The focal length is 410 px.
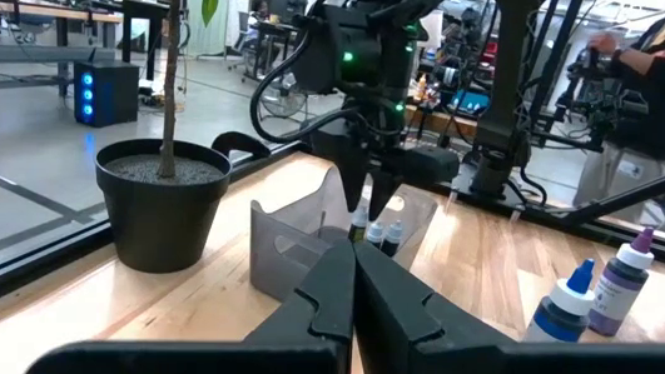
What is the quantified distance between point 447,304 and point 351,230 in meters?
0.431

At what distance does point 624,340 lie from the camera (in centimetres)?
43.1

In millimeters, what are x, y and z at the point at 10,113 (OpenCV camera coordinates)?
(-2367, -543, 2883)

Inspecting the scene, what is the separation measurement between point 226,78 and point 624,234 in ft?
15.873

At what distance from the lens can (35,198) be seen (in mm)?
1905

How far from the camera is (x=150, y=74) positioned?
352.0 cm

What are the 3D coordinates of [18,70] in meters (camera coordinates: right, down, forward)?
(-2.579, -0.955, 3.224)

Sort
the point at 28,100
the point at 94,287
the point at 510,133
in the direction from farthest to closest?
the point at 28,100
the point at 510,133
the point at 94,287

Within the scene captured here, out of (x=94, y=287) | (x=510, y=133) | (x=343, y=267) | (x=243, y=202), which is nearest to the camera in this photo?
(x=343, y=267)

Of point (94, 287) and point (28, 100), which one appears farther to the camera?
point (28, 100)

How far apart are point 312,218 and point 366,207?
67mm

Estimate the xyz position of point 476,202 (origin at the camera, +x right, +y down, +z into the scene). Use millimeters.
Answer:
(251, 27, 715)

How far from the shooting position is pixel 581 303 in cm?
30.4

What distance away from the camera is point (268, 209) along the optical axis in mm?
544

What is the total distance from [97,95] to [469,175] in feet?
9.374

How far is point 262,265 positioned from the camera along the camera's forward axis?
0.372m

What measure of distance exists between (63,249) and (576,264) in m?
0.630

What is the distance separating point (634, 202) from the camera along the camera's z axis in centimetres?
62.5

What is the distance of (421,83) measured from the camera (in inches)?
60.87

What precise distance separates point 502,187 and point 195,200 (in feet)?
1.826

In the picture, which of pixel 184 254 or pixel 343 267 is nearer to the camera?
pixel 343 267

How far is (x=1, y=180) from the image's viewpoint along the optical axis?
6.541 feet

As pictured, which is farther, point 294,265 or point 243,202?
point 243,202
